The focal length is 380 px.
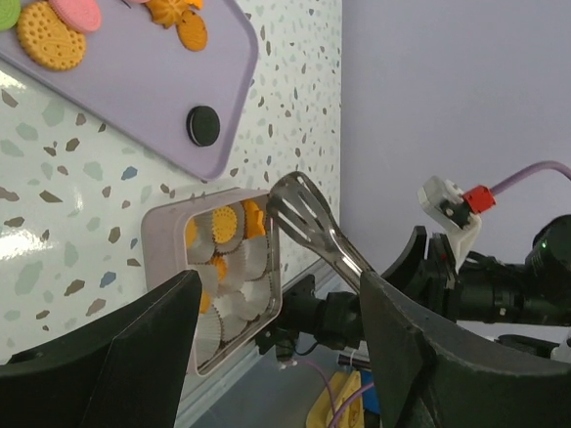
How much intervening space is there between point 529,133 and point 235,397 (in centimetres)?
68.6

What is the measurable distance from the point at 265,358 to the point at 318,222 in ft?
1.16

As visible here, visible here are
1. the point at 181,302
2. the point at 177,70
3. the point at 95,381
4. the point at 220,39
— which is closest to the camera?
the point at 95,381

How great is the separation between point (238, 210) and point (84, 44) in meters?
0.24

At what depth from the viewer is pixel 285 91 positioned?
61.5cm

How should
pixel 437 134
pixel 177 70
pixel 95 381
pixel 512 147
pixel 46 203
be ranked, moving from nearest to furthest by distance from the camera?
1. pixel 95 381
2. pixel 46 203
3. pixel 177 70
4. pixel 512 147
5. pixel 437 134

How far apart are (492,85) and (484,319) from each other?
21.12 inches

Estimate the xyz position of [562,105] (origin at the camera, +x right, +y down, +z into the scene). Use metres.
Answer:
(0.493, -0.194, 0.651)

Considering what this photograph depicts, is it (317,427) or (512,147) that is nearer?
(512,147)

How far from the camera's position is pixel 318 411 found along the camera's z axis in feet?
2.68

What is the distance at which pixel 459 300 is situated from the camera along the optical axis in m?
0.33

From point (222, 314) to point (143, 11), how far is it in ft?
1.12

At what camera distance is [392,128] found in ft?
2.67

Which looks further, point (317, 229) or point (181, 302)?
point (317, 229)

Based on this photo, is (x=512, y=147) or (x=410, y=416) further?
(x=512, y=147)

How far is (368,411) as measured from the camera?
1.01 metres

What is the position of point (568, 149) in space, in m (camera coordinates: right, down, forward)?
(0.511, -0.116, 0.661)

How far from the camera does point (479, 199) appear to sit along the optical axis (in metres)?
0.30

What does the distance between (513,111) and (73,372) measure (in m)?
0.81

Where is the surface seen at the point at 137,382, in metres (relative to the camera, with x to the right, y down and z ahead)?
(-0.034, 0.039, 0.089)

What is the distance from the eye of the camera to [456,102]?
29.04 inches

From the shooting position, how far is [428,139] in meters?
0.78

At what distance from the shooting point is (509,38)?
669 mm
